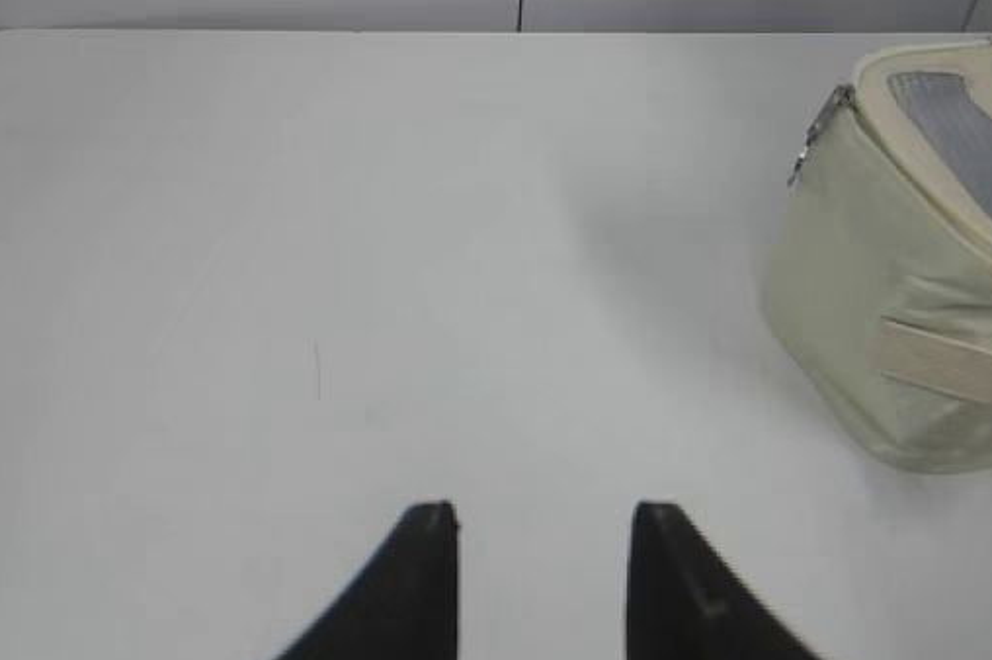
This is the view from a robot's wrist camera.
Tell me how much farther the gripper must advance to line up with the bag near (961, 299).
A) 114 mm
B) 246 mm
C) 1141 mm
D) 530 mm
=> B)
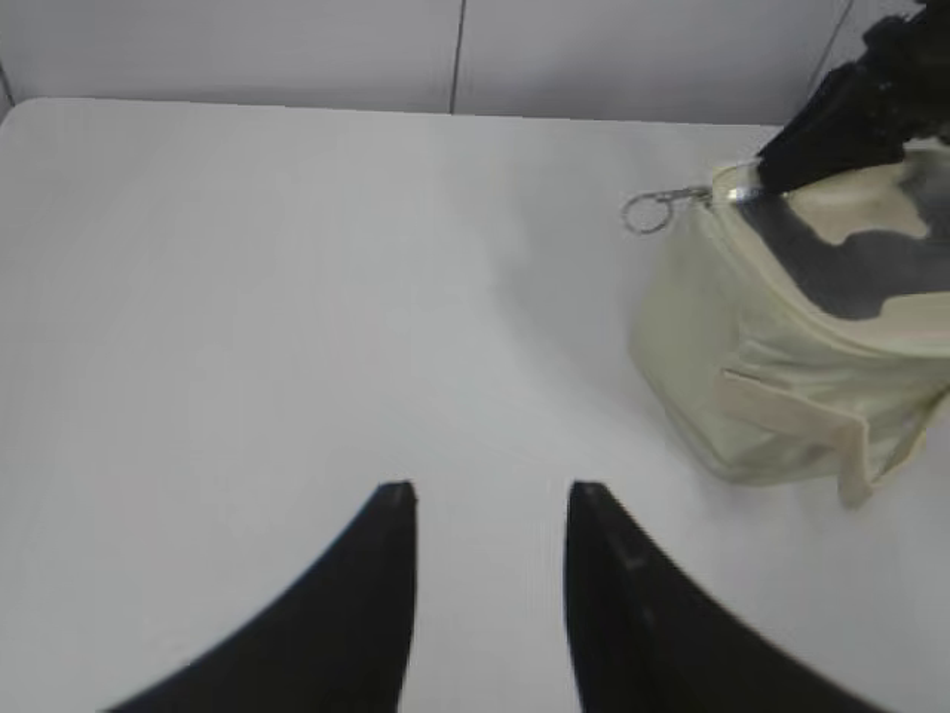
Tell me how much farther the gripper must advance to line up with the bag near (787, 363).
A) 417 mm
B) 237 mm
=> B)
